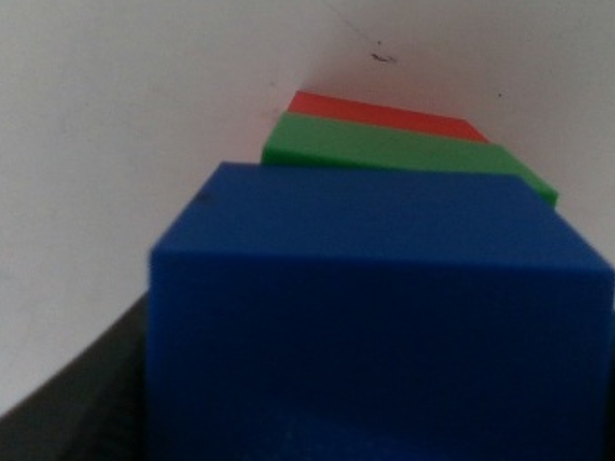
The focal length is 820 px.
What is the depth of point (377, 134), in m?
0.17
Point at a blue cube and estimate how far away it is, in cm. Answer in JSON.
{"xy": [384, 299], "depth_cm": 8.8}
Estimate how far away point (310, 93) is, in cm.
23.1
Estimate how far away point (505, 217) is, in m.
0.11
